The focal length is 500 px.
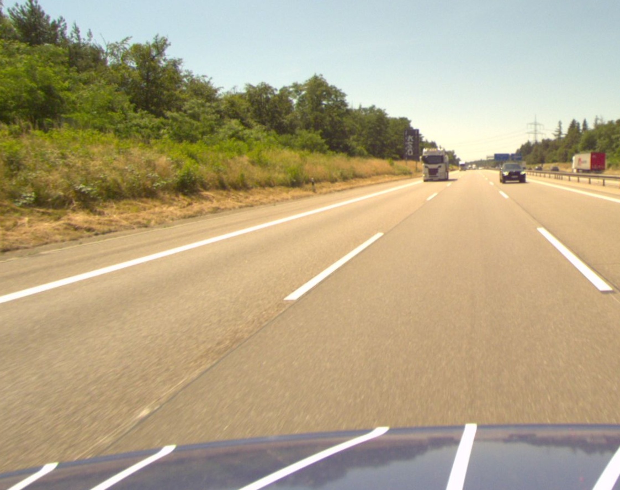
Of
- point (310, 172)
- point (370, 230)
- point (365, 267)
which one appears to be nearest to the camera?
point (365, 267)

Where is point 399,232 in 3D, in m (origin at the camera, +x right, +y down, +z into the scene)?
(2.34, -0.30, 12.88)

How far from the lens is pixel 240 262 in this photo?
10.4 meters

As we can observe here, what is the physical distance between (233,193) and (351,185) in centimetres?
1728

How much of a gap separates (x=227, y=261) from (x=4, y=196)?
26.3 feet

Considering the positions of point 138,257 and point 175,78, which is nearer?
point 138,257

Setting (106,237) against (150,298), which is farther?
(106,237)

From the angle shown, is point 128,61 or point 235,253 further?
point 128,61

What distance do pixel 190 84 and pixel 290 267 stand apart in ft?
198

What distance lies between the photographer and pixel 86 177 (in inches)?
740

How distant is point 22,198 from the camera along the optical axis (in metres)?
16.2

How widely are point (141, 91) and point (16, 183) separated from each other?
40621mm

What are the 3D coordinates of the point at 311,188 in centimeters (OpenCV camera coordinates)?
(47, -396, 3603)

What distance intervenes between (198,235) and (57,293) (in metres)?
6.19

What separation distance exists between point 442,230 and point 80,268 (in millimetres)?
7553

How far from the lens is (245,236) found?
1490cm

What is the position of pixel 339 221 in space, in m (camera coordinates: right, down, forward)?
(1.08, -0.75, 16.49)

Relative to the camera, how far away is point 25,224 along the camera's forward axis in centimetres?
1535

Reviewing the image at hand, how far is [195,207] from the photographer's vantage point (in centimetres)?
2171

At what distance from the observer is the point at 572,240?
9493 millimetres

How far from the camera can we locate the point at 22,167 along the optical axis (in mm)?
17447

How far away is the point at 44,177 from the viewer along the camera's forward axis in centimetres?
1719

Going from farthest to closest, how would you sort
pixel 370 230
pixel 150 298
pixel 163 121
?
pixel 163 121 → pixel 370 230 → pixel 150 298
